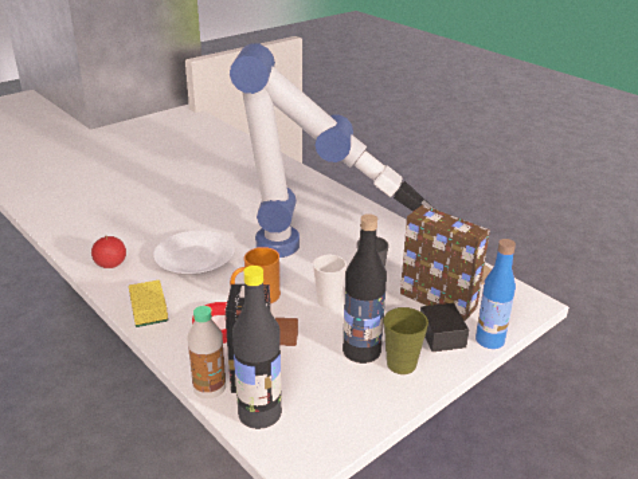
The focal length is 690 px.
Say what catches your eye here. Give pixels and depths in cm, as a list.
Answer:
- block (288, 330): 135.8 cm
- bottle (206, 354): 119.9 cm
- sponge (148, 303): 142.3 cm
- box (443, 259): 139.9 cm

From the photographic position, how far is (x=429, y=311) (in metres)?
1.390

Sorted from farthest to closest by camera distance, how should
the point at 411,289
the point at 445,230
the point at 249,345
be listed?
the point at 411,289 → the point at 445,230 → the point at 249,345

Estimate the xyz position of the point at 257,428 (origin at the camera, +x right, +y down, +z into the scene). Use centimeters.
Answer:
(-10.5, 32.2, 119.4)

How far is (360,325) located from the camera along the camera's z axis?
1284 millimetres

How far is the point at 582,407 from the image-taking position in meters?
2.480

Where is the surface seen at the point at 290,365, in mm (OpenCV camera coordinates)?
(-53, 240, 1327)

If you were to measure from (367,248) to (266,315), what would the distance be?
23.1cm

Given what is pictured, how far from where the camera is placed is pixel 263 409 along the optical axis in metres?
1.172

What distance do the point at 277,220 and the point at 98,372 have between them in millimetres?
1374

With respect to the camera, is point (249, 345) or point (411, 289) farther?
point (411, 289)

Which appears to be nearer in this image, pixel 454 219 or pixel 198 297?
pixel 454 219

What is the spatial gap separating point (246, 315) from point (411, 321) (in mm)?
366

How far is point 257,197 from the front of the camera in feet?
6.172

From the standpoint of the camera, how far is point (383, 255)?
1478mm

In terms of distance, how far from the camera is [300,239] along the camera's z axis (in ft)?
5.596

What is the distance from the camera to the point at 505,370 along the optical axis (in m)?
2.637

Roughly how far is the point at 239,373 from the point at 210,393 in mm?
136
